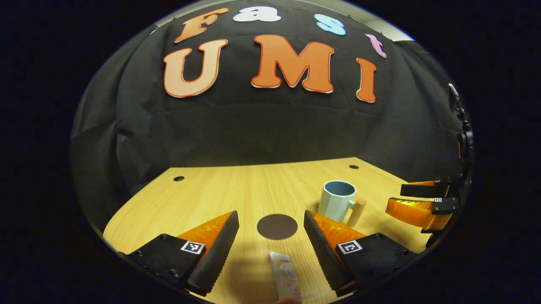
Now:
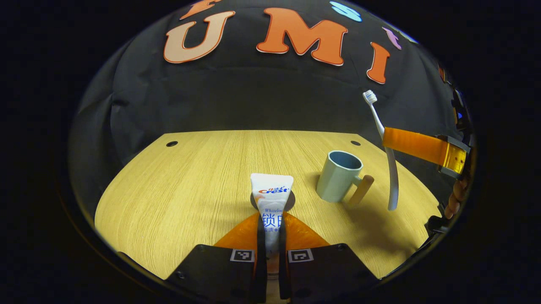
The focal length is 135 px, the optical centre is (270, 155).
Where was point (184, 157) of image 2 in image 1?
[192, 192]
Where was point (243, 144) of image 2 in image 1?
[246, 179]
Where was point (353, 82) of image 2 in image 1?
[345, 106]
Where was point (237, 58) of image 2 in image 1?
[234, 95]
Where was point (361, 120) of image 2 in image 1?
[357, 143]
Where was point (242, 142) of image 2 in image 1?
[245, 178]
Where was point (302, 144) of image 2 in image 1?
[303, 174]
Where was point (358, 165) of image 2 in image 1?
[352, 191]
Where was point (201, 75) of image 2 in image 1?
[202, 112]
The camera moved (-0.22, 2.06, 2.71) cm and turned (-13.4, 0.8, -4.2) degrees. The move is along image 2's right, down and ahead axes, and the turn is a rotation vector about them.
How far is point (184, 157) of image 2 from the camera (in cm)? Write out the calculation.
Same point in image 1: (192, 192)
Lens distortion: too large to triangulate
Depth ~ 36.4 cm
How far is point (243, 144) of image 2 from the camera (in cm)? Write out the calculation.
Same point in image 1: (246, 179)
Lens distortion: small
Corrected for the turn = (246, 179) rotated by (13.4, -0.8, 4.2) degrees = (244, 145)
Shift in x = 244 - 243 = 1 px, too small to triangulate
Depth ~ 46.5 cm
